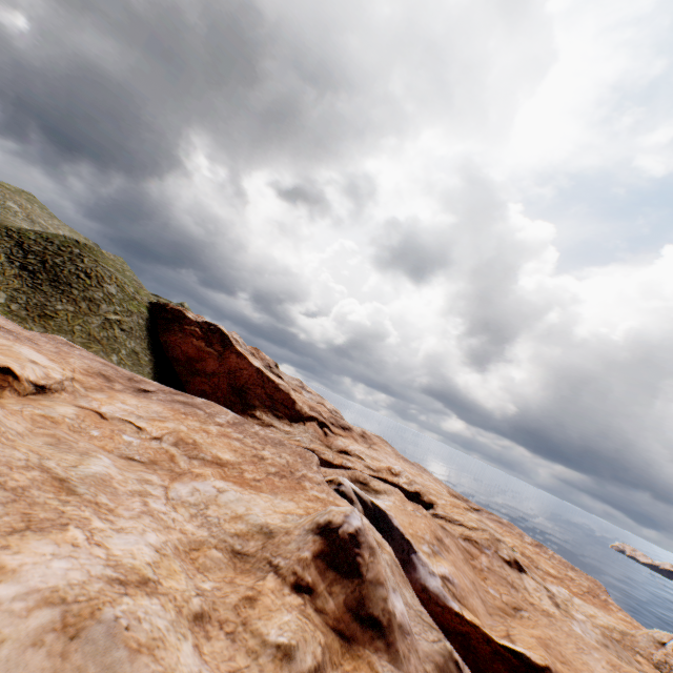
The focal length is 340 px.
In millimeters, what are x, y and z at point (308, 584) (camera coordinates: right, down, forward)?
(-1032, 9170, 12461)

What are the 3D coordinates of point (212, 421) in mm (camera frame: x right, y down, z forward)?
(-9111, 6242, 24812)

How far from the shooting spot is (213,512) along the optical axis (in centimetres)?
1536

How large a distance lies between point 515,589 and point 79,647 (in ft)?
99.3

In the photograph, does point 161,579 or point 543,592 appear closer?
point 161,579

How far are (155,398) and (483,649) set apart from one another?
2523cm

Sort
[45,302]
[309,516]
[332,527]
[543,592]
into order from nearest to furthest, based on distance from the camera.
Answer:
[332,527] < [309,516] < [543,592] < [45,302]

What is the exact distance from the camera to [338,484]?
73.5 ft

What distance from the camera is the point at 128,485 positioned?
14.1 meters

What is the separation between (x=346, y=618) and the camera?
12.0m

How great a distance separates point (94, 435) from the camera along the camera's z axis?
683 inches

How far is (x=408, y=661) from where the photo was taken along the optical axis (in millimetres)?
11656

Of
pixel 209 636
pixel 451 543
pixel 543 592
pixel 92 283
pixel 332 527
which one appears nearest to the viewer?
pixel 209 636

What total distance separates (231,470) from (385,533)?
10.5 metres

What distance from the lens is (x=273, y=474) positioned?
21062 mm

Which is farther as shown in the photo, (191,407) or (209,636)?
(191,407)

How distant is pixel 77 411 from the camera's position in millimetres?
18156

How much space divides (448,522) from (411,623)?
1923cm

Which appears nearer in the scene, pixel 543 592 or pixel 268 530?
pixel 268 530

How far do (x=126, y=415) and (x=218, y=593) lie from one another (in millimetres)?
14016

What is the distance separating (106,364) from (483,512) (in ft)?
180

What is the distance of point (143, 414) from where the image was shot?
21953 mm

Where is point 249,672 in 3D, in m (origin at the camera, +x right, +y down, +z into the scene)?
(-2.25, 8.70, 8.71)
